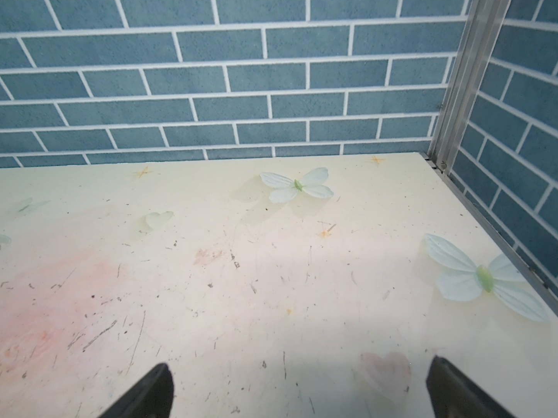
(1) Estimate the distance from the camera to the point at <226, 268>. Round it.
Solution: The point at <226, 268> appears at a camera distance of 27 cm.
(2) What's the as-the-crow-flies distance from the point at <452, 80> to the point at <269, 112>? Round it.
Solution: The point at <269, 112> lies at a distance from the point at <452, 80> of about 29 cm.
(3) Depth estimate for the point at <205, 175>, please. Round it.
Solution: In camera coordinates, the point at <205, 175> has a depth of 42 cm.
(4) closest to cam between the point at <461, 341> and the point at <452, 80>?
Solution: Between the point at <452, 80> and the point at <461, 341>, the nearer to the camera turns out to be the point at <461, 341>.
